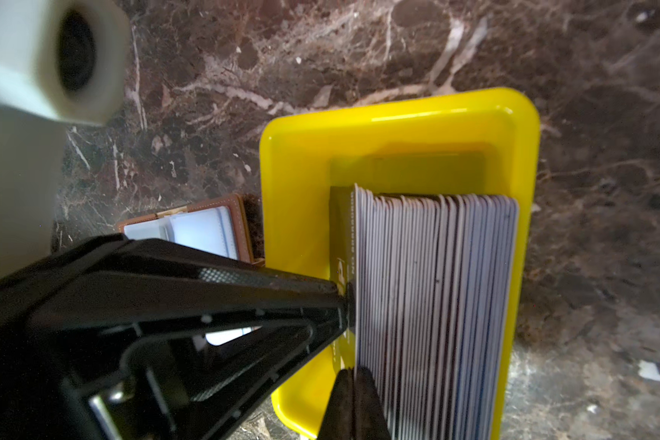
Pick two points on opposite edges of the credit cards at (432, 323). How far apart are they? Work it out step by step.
Physical size ≈ 4.5 cm
Endpoints: (355, 318), (503, 328)
Apparent size = √((503 − 355)² + (328 − 318)²) = 148 px
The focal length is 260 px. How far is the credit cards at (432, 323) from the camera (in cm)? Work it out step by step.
Distance = focal length × physical size ÷ apparent size = 260 × 4.5 ÷ 148 = 7.9 cm
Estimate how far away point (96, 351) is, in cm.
6.1
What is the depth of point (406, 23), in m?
0.113
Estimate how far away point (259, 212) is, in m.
0.167
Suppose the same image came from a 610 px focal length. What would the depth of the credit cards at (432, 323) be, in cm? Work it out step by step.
Distance = focal length × physical size ÷ apparent size = 610 × 4.5 ÷ 148 = 18.5 cm
